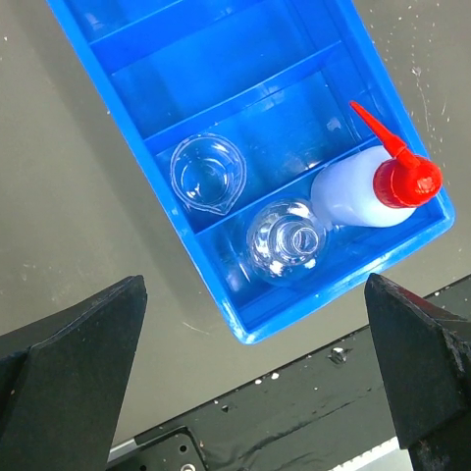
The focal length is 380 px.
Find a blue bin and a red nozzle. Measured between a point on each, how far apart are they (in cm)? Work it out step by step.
Blue bin: pixel (223, 66), depth ~ 35.5 cm
Red nozzle: pixel (406, 181), depth ~ 22.9 cm
Gap in the image plane ~ 17.3 cm
Depth gap = 35.5 - 22.9 = 12.6 cm
Distance = sqrt(gap in the image plane**2 + depth gap**2) = sqrt(17.3**2 + 12.6**2) = 21.4 cm
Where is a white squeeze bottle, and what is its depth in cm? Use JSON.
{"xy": [374, 188], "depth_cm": 25.9}
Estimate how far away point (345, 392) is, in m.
0.379
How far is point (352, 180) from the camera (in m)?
0.280
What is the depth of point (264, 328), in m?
0.285
